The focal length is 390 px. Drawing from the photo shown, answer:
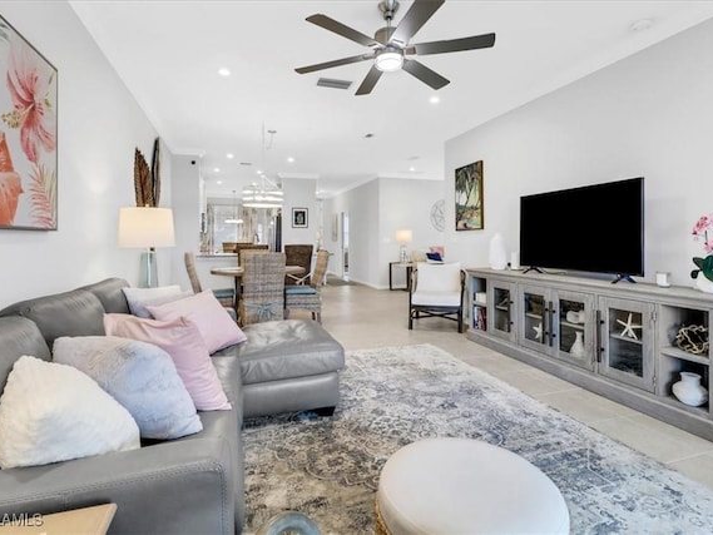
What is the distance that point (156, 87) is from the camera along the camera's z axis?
406 cm

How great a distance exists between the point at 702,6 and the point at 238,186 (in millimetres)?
10526

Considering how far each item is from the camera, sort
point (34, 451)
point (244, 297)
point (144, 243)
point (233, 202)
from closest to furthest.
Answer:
point (34, 451)
point (144, 243)
point (244, 297)
point (233, 202)

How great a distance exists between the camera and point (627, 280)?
309cm

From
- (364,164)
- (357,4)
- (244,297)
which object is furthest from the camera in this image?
(364,164)

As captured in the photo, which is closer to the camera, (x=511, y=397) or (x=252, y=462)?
(x=252, y=462)

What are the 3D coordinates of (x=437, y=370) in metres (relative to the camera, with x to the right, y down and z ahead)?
(0.74, 0.93, 3.51)

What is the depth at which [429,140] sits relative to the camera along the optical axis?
20.1 ft

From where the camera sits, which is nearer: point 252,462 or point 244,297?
point 252,462

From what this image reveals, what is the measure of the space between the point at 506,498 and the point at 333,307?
5817 mm

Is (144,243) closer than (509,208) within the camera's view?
Yes

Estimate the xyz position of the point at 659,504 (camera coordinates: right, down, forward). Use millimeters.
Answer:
(1329, 1038, 1701)

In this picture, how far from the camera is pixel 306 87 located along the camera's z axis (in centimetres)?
407

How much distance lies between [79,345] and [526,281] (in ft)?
11.6

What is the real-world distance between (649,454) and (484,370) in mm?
1476

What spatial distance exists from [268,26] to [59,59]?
1396 mm

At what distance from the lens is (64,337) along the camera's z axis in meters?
1.46

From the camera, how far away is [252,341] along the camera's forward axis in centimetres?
261

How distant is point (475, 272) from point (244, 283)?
265 centimetres

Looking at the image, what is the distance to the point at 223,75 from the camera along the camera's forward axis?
379 centimetres

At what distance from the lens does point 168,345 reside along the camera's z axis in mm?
1579

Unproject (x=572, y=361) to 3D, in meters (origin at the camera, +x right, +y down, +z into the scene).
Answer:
(1.82, 0.80, 3.29)

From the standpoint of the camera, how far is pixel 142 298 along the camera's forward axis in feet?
8.41
